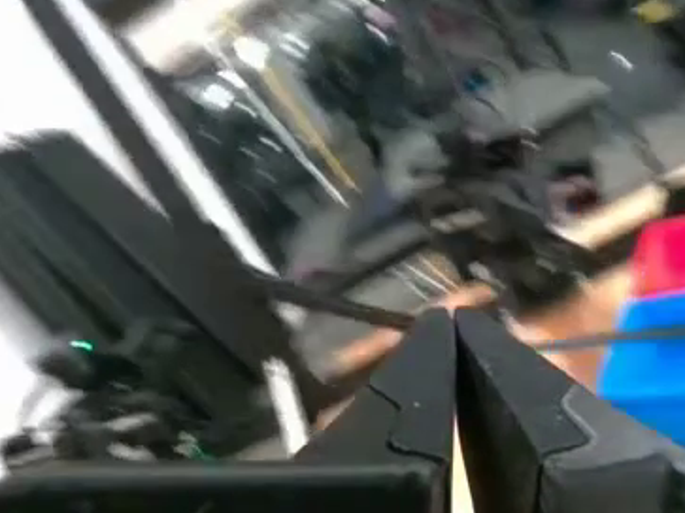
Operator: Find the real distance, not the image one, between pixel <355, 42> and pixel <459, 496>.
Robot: about 3434 millimeters
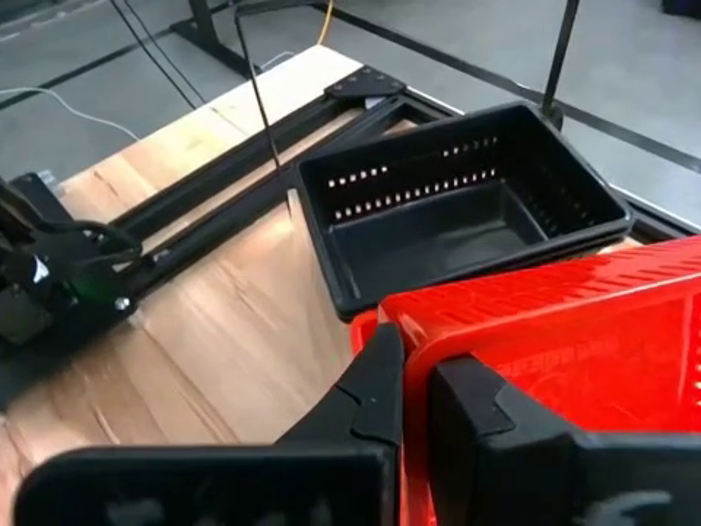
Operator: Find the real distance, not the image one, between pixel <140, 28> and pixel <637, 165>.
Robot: about 2605 millimeters
